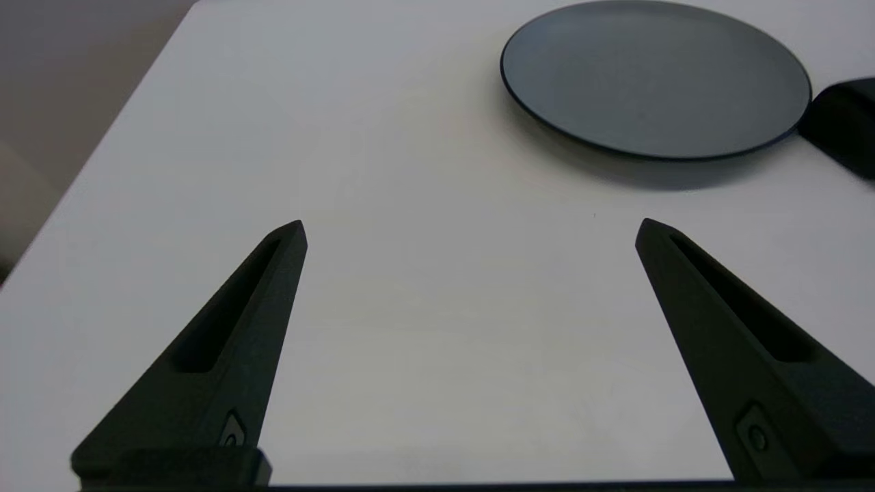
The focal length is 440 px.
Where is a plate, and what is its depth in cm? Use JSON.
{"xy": [654, 76], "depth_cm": 35.4}
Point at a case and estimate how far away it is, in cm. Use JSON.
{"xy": [840, 124], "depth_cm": 28.7}
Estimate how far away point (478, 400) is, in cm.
21.1
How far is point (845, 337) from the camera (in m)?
0.218
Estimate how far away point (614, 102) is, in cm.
33.7
